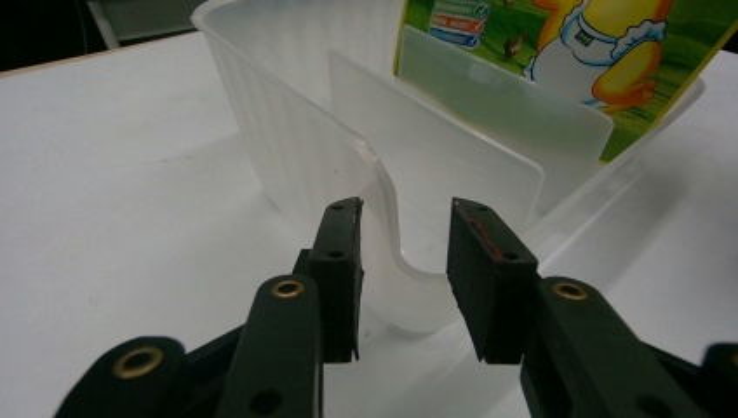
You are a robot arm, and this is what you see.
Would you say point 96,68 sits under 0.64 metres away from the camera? Yes.
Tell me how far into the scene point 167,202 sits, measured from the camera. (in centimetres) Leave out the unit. 20.1
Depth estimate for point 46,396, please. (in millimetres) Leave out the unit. 133
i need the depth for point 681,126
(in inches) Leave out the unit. 10.9
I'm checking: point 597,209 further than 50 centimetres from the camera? No.
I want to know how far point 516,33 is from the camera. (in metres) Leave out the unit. 0.206
